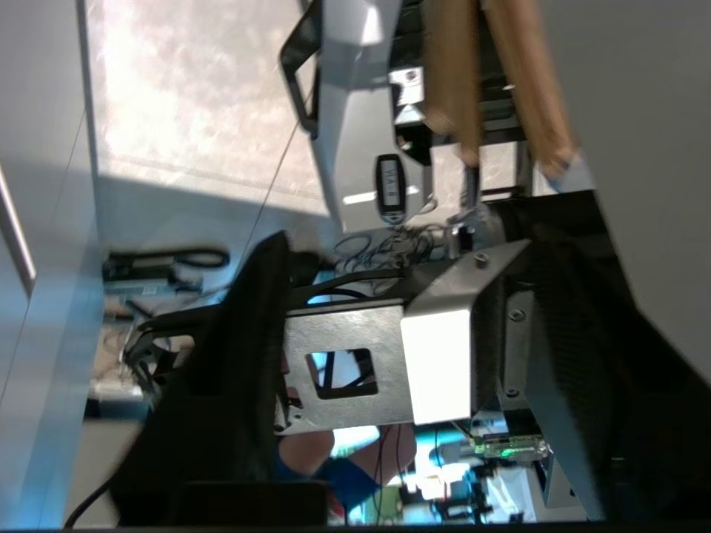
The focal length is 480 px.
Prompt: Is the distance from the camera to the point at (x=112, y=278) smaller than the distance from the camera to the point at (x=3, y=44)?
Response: no

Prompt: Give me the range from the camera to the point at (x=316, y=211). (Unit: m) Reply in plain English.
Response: Its depth is about 1.189 meters.

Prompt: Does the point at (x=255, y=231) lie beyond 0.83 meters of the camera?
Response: yes

